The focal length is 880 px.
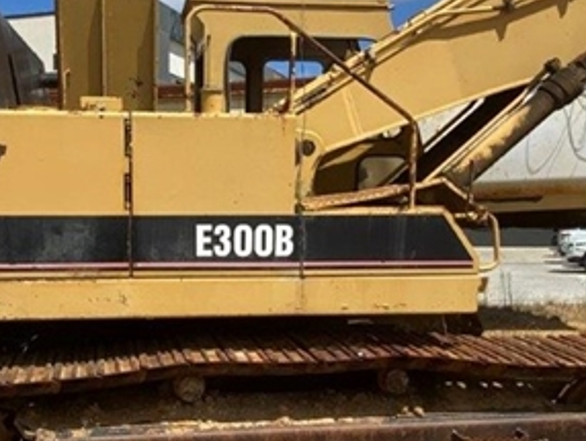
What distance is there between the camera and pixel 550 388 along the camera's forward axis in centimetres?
482

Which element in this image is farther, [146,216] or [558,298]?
[558,298]

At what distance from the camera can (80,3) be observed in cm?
474

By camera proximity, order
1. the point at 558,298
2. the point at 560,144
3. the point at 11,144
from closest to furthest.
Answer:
the point at 11,144 → the point at 560,144 → the point at 558,298

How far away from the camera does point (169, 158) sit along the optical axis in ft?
13.7

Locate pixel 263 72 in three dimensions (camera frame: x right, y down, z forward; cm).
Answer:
(-21, -100, 605)

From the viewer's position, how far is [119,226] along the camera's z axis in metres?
4.14

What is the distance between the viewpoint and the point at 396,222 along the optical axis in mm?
4465

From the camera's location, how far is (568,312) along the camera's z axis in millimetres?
12628

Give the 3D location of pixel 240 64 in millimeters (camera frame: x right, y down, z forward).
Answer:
(-355, -1038, 5948)

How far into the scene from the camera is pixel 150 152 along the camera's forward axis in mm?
4157

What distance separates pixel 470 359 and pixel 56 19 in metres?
2.84

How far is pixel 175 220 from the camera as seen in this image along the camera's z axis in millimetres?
4195

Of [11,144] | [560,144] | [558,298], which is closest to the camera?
[11,144]

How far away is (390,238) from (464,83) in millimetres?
1144

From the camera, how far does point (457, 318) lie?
592cm

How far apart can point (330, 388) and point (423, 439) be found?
0.56 m

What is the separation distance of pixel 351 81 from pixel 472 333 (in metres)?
1.91

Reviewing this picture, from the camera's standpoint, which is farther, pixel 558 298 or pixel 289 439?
pixel 558 298

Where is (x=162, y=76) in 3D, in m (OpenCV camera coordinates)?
(-1.00, -1.09, 6.74)

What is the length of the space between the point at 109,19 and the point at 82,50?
22cm

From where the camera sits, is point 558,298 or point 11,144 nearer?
point 11,144

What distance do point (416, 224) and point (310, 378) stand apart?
976 mm
